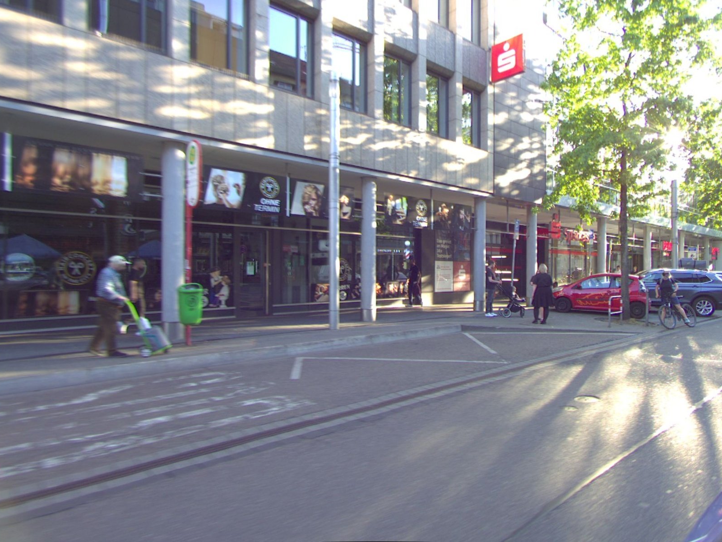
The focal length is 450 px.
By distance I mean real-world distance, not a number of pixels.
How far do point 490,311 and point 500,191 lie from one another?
13.9 feet

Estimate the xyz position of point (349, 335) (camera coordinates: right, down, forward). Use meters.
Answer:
(-0.23, 1.24, 9.04)

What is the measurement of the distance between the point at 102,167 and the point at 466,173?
33.6ft

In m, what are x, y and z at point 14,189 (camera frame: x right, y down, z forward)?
(-5.69, -1.30, 7.58)

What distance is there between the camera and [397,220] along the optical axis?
13.0 m

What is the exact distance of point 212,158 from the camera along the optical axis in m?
10.6

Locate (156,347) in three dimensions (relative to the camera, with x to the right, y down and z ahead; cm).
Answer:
(-323, 116, 726)

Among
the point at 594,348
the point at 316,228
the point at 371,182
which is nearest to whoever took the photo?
the point at 594,348

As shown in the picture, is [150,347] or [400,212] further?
[400,212]

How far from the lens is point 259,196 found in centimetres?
1026

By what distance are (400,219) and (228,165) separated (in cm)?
489

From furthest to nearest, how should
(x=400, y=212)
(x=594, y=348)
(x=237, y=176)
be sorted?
(x=400, y=212)
(x=237, y=176)
(x=594, y=348)

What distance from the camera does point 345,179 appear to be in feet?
42.3

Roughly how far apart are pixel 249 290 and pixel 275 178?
5656mm

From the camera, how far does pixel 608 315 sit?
14690 millimetres

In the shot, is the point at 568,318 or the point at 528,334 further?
the point at 568,318

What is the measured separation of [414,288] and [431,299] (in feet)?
6.23

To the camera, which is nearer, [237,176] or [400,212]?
[237,176]

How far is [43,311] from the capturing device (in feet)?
34.2

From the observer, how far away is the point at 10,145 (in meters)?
7.53

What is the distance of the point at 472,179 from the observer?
14520 mm

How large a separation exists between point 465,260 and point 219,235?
10627 millimetres

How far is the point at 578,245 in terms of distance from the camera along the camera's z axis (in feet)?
96.1
